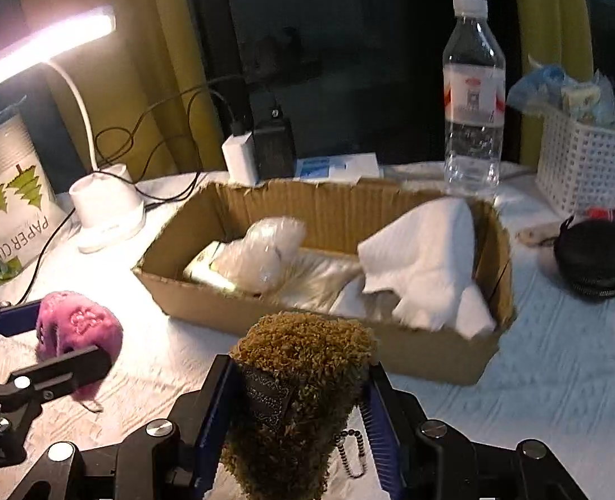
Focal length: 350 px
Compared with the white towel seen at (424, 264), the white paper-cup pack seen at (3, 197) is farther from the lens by 0.121 metres.
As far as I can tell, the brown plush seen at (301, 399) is 0.101 metres from the camera.
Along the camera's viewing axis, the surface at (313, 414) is 0.099 metres out.
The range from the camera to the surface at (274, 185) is 0.302 metres.
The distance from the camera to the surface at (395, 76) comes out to 0.827 metres.
